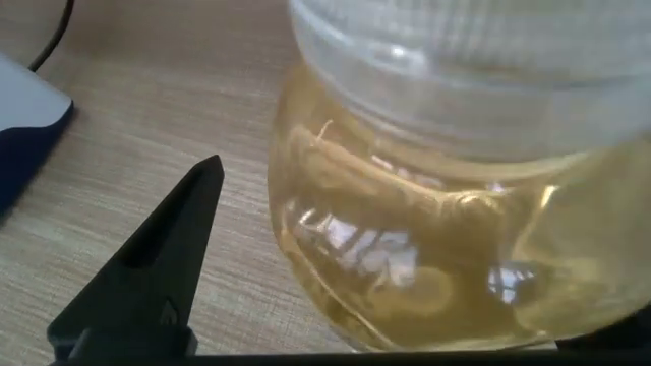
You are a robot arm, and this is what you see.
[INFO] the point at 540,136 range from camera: 19.7 cm
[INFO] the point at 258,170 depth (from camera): 17.8 cm
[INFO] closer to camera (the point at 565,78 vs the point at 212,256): the point at 212,256
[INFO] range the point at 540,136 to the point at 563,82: 4.2 cm
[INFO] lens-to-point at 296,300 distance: 15.2 cm
